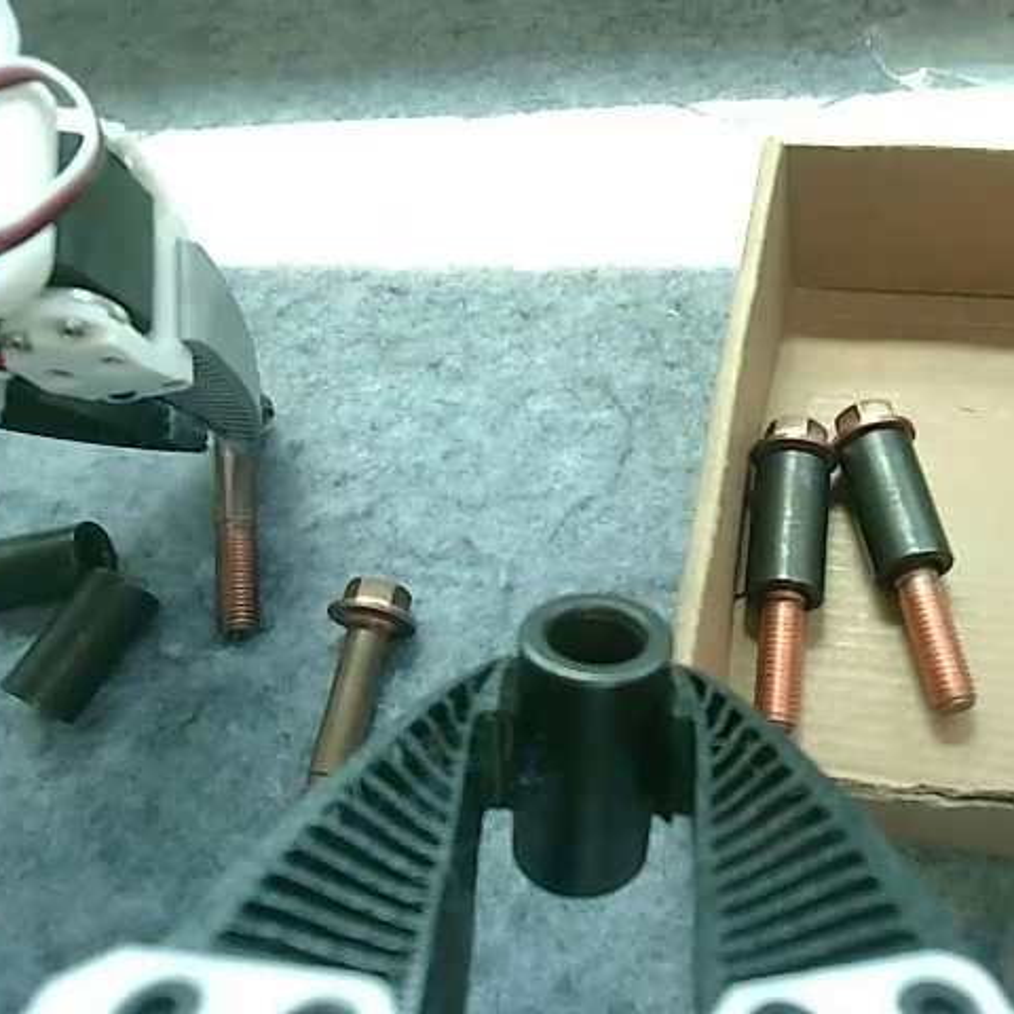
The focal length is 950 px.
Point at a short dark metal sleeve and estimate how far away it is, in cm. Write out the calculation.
Position in the image: (110, 611)
Edge pixels: (50, 620), (113, 670)
Span in the image = sqrt((113 - 50)**2 + (670 - 620)**2) = 80 px
Actual span ~ 1.8 cm
Depth = focal length * actual span / span in the image = 950 * 1.8 / 80 = 21.4 cm
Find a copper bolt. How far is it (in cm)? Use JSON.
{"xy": [237, 459], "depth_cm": 24.9}
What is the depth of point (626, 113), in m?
0.329
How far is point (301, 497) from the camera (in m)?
0.256
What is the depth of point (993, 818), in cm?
15.9
